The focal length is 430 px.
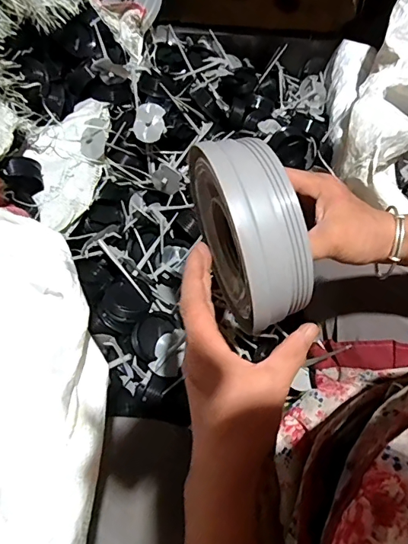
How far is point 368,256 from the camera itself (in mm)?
334

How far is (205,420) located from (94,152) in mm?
492

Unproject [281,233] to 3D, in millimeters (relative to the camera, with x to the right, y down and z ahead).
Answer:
(53, -27, 288)

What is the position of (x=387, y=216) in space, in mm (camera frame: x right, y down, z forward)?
(152, -46, 340)

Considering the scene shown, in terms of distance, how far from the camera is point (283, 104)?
0.892 metres

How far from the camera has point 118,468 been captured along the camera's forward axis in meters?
0.464

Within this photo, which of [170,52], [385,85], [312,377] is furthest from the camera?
[170,52]

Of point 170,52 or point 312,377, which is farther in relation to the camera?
point 170,52

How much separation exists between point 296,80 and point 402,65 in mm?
346

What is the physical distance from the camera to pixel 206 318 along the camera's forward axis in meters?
0.299

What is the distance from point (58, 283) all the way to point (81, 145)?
376 millimetres

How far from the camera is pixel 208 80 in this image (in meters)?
0.811

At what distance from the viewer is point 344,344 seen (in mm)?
523

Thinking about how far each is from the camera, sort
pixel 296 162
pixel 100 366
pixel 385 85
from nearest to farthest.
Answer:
pixel 100 366 → pixel 385 85 → pixel 296 162

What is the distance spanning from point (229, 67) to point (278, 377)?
72.8 cm

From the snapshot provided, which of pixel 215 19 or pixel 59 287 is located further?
pixel 215 19

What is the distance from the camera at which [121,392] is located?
2.017ft

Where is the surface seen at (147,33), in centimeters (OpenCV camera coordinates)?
(-11.2, -47.3, 82.0)

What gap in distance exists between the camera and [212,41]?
868 millimetres

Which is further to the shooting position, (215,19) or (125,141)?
(215,19)

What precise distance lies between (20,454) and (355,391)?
337mm

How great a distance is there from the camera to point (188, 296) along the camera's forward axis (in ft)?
0.998

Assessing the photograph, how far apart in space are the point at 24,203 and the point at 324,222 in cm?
45.1
